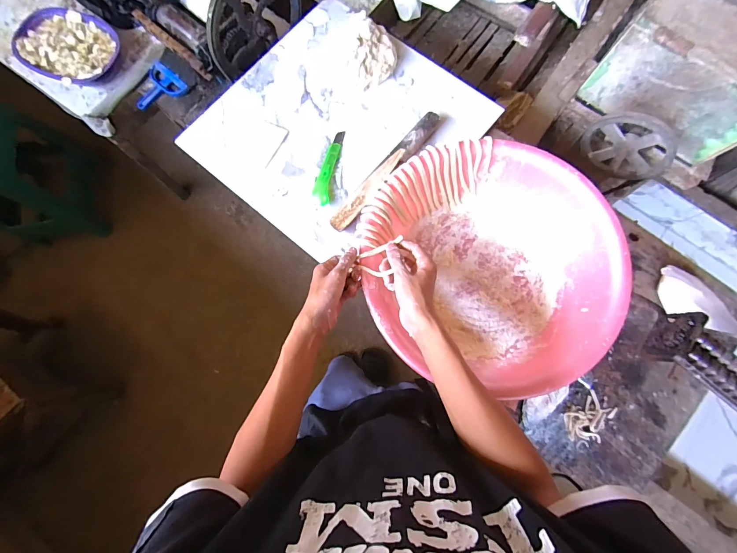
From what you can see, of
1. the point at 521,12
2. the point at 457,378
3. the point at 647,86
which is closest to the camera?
the point at 457,378

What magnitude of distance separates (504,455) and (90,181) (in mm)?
1949

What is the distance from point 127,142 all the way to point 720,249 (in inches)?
95.08

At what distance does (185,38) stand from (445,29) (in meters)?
0.910

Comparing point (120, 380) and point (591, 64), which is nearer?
point (591, 64)

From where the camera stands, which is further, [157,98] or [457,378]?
[157,98]

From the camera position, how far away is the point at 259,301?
1548 millimetres

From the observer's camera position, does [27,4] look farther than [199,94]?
Yes

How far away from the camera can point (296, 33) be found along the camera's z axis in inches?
31.61

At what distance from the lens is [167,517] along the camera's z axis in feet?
1.014

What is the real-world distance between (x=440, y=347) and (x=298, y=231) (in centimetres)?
37.6

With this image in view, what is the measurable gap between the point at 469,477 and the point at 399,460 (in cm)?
7.3

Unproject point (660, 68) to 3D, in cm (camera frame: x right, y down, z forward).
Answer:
(64.8, -46.2, 77.1)

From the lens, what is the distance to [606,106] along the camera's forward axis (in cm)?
91.5

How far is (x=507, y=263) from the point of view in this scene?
0.664 m

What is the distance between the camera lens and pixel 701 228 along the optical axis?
4.784 feet

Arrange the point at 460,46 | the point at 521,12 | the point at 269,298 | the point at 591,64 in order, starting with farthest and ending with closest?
the point at 269,298 > the point at 460,46 > the point at 521,12 > the point at 591,64

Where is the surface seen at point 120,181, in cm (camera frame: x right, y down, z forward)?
(-114.0, -43.6, 159.6)

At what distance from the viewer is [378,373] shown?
1275mm

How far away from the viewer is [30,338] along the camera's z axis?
4.419 ft

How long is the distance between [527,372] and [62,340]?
1.793 meters

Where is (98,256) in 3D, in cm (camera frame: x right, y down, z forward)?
(-122.0, -8.9, 156.9)

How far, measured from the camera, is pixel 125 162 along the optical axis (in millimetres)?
1586
